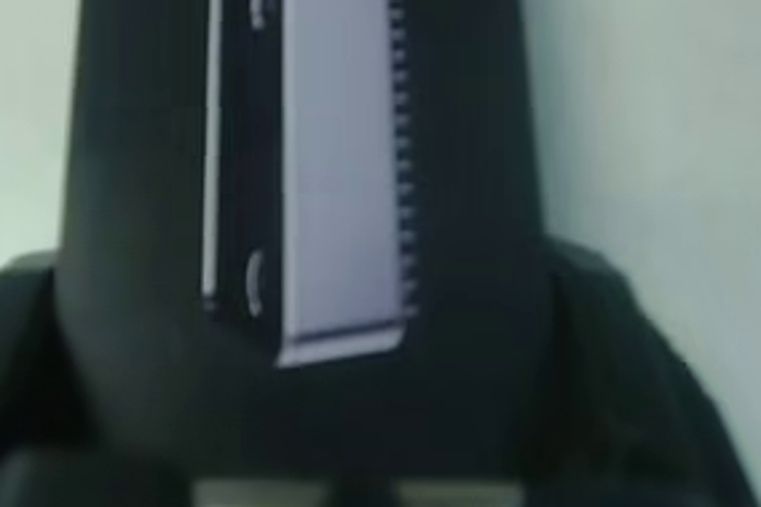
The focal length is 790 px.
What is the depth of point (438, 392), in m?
0.089
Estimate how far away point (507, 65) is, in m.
0.101
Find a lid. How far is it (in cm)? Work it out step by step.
Location: (304, 52)
Endpoints: (76, 80), (526, 80)
Size in pixels = 526 − 76 = 450 px
Physical size ≈ 5.8 cm
Depth = focal length × physical size / size in pixels = 790 × 5.8 / 450 = 10.2 cm
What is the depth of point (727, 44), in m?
0.120
